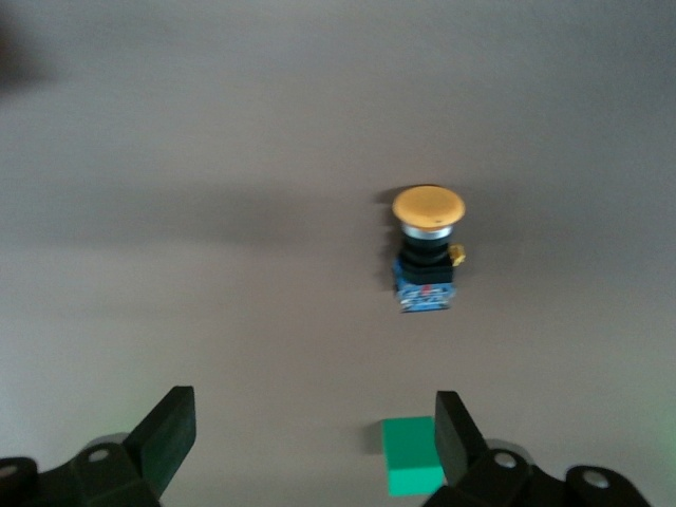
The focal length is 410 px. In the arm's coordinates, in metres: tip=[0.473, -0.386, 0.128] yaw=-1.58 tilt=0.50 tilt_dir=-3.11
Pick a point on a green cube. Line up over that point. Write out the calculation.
Green cube: at (412, 458)
Where the gripper would land: (320, 243)
Error right in the picture ≈ 0.074 m
Error up in the picture ≈ -0.210 m
Picture right, in the arm's axes = (cos(yaw), sin(yaw)) = (cos(-1.58), sin(-1.58)) = (-0.009, -1.000)
Picture up, in the arm's axes = (-sin(yaw), cos(yaw)) = (1.000, -0.009)
Move = error right · picture right + error up · picture up = 0.074 · (-0.009, -1.000) + (-0.210) · (1.000, -0.009) = (-0.211, -0.072) m
Goal = tip + move = (0.473, -0.386) + (-0.211, -0.072) = (0.262, -0.458) m
Distance to move = √((-0.211)² + (-0.072)²) = 0.223 m
Lined up to begin with (within 0.02 m)? 0.223 ≥ 0.02, so no
